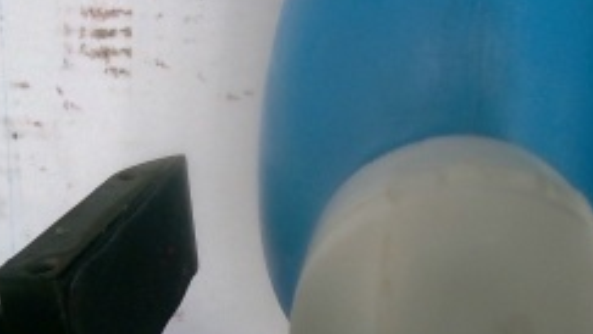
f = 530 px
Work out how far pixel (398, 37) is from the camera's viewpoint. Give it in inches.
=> 3.2 inches.
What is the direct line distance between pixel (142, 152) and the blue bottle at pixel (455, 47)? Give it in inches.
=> 10.4 inches.
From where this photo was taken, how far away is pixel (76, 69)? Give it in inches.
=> 12.2 inches.
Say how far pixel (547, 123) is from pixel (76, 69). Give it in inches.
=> 11.2 inches.
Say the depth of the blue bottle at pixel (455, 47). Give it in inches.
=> 3.1 inches.
